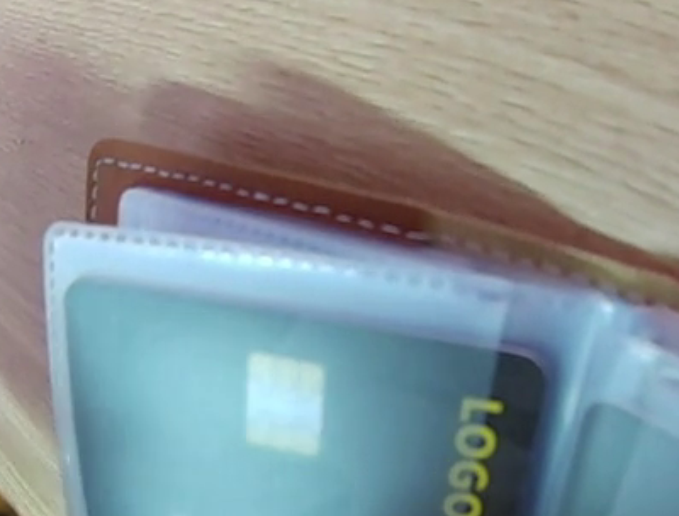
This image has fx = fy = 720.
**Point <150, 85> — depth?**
Approx. 4.5 inches.

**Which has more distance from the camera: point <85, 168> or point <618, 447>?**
Point <85, 168>.

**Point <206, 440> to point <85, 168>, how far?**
Approx. 2.9 inches.

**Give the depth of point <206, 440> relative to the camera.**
Approx. 3.2 inches.

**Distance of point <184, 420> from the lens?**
Approx. 3.2 inches.

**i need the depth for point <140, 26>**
Approx. 4.5 inches.

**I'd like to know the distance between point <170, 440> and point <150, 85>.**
Approx. 2.4 inches.

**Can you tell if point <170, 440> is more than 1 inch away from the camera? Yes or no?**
Yes.

